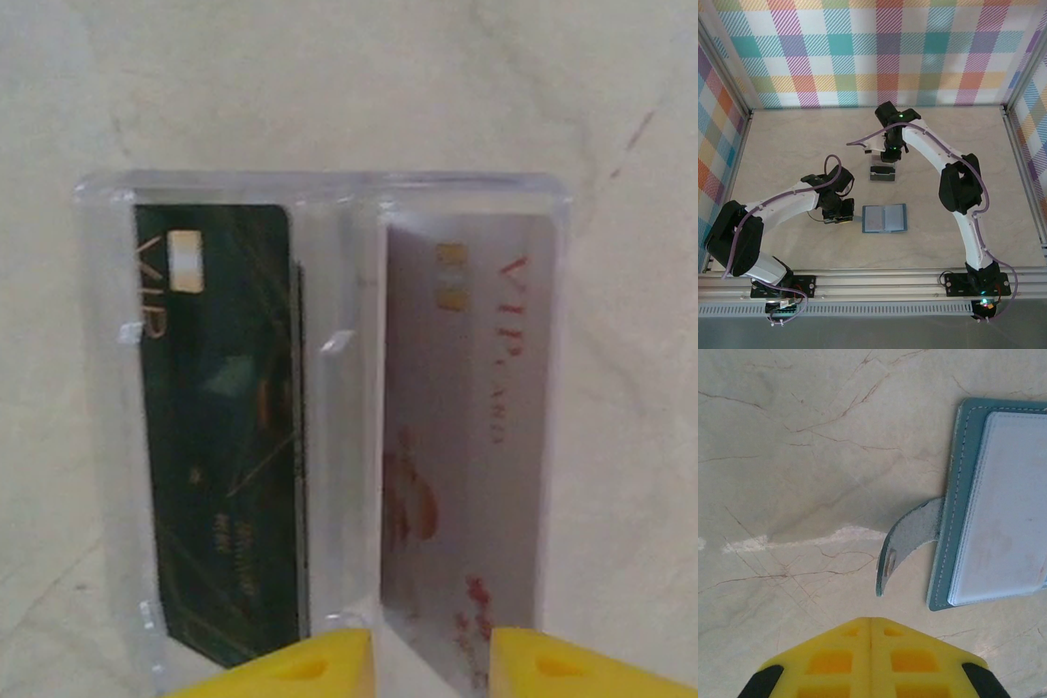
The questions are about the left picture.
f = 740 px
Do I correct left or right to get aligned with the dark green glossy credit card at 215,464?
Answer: I'm going with left.
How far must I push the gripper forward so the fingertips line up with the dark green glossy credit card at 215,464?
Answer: Around 46 mm forward.
